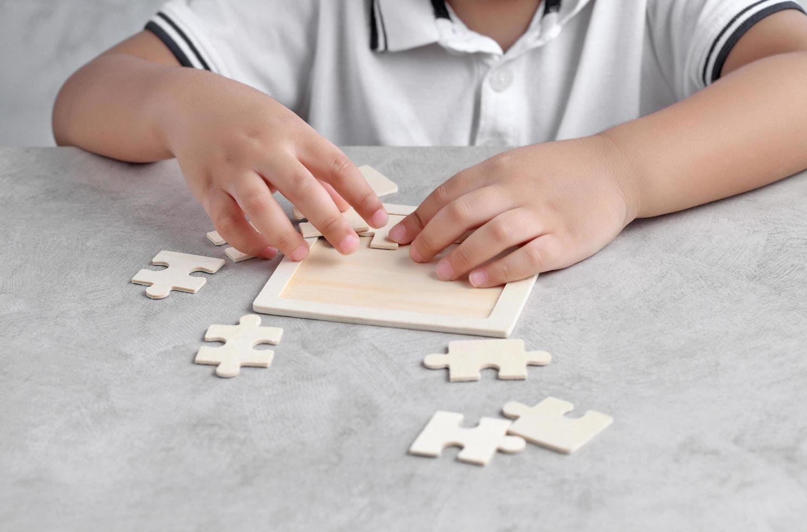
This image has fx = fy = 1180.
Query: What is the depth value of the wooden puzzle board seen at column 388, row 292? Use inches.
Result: About 23.3 inches.
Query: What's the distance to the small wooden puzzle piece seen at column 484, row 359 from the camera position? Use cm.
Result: Roughly 53.6 centimeters.
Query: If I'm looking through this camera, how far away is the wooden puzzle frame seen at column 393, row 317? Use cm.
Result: It's about 56.8 centimeters away.
